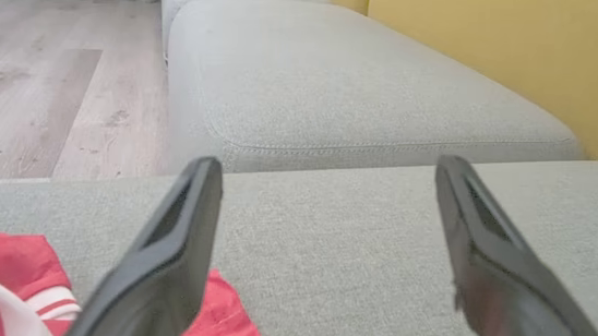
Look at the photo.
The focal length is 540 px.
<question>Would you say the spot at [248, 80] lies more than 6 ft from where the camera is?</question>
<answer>no</answer>
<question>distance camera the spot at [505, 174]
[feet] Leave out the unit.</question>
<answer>1.6</answer>
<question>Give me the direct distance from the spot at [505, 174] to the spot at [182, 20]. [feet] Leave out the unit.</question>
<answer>3.4</answer>
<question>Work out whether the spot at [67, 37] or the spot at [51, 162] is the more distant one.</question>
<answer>spot at [67, 37]</answer>
